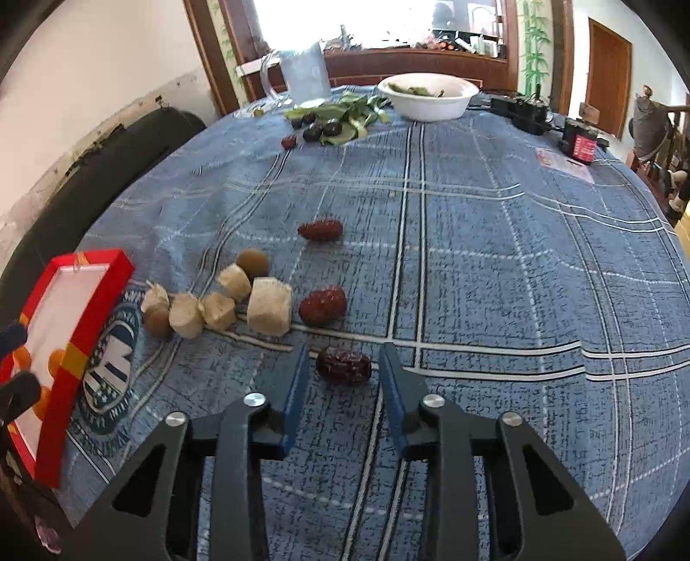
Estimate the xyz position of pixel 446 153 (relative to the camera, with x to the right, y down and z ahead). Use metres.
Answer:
(0.115, -0.143, 0.249)

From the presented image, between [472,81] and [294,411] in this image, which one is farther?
[472,81]

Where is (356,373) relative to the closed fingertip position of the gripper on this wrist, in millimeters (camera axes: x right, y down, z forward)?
(6, 4, -12)

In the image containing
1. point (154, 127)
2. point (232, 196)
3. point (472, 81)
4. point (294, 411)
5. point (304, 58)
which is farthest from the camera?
point (154, 127)

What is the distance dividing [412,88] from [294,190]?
258mm

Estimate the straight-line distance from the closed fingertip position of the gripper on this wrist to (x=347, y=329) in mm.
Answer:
19

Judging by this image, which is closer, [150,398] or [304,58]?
[150,398]

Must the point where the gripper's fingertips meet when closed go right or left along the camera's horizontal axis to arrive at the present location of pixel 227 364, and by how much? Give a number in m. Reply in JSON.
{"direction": "left", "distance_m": 0.067}

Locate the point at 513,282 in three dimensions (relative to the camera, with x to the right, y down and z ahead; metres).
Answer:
(0.108, -0.001, 0.143)

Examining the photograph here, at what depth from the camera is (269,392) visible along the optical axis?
0.081 m

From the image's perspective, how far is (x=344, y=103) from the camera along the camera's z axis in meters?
0.365

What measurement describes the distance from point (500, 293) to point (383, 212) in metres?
0.108

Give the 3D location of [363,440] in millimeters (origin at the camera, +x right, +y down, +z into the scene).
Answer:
(10, 71, 106)

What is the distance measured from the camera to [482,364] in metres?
0.117

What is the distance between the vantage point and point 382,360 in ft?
0.348

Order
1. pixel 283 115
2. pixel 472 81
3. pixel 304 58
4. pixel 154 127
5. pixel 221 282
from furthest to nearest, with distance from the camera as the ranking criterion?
pixel 154 127 → pixel 472 81 → pixel 283 115 → pixel 304 58 → pixel 221 282

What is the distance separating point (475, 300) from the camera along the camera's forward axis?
0.140m

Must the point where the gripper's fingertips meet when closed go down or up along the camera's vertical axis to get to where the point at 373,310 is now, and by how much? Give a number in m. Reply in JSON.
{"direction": "up", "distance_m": 0.022}

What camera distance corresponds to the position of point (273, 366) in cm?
13.5

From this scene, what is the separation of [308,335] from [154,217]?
287mm

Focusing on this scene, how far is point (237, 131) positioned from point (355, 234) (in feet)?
1.346

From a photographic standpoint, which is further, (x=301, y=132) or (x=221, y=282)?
(x=301, y=132)

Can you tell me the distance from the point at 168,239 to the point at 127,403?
0.526 ft

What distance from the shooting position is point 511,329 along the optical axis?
4.92 inches

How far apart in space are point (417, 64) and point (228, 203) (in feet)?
3.161

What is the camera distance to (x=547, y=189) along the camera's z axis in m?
0.194

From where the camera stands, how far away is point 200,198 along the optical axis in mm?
271
